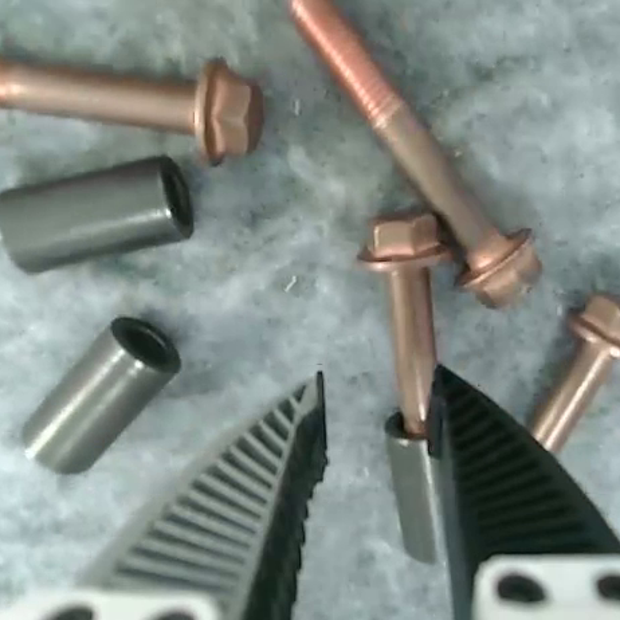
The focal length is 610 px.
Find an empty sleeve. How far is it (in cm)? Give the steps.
Position in the image: (90, 214)
Opposite edges: (83, 173), (101, 254)
Apparent size = sqrt((101 - 83)^2 + (254 - 173)^2) = 83 px
True size ≈ 1.6 cm
Depth = focal length * true size / apparent size = 610 * 1.6 / 83 = 11.8 cm
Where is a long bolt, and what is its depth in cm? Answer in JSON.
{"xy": [392, 128], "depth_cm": 11.8}
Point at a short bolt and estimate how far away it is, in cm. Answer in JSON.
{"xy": [583, 369], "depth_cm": 13.7}
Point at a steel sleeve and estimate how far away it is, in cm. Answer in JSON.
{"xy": [415, 490], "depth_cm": 14.3}
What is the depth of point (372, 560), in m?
0.161
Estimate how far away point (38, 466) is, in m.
0.151
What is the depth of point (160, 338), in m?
0.137
